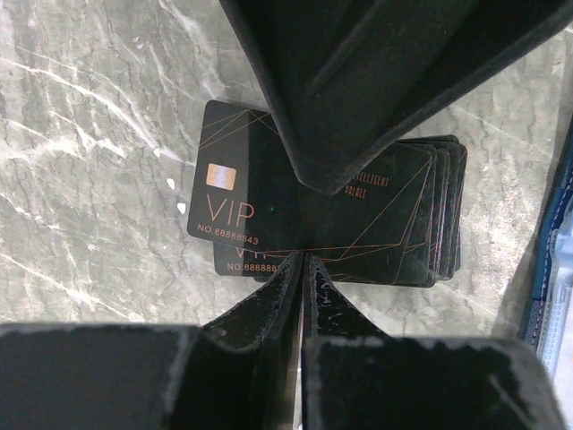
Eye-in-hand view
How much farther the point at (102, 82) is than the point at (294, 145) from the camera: 2.3 in.
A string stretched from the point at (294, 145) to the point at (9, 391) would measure 3.1 in.
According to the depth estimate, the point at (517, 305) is 5.9 in from the camera.
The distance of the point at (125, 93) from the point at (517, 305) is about 7.0 in.
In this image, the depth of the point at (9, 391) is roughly 1.3 in.
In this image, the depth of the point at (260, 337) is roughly 2.9 in.
